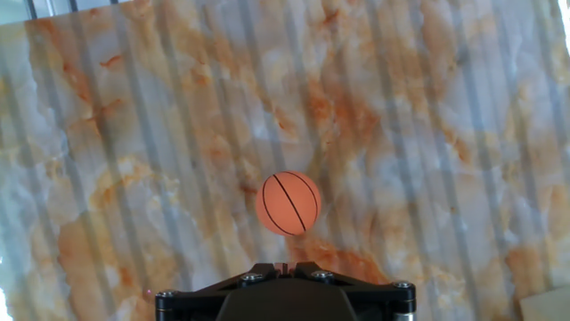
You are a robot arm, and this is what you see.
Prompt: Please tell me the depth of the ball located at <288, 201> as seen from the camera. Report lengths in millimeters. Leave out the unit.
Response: 350

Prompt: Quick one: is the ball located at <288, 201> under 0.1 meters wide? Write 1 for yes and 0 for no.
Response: 1

